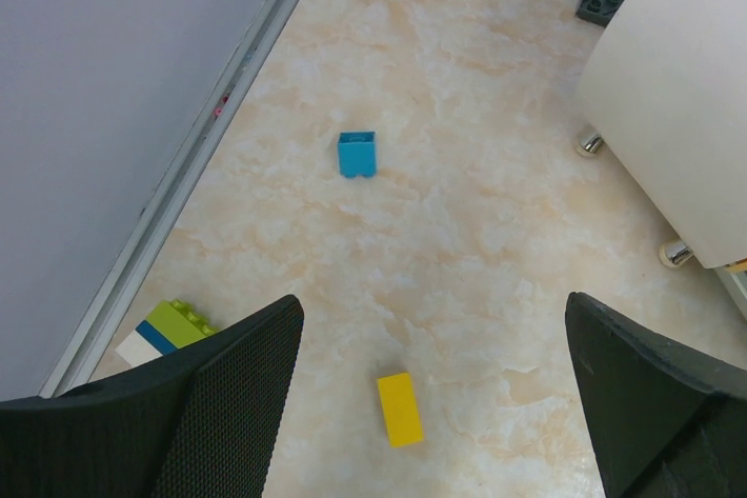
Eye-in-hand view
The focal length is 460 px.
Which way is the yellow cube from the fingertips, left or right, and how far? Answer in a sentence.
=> I need to move sideways to line up with the yellow cube, and the move is 27 mm left.
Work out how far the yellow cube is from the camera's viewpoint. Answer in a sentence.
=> The camera sees the yellow cube at a depth of 339 mm.
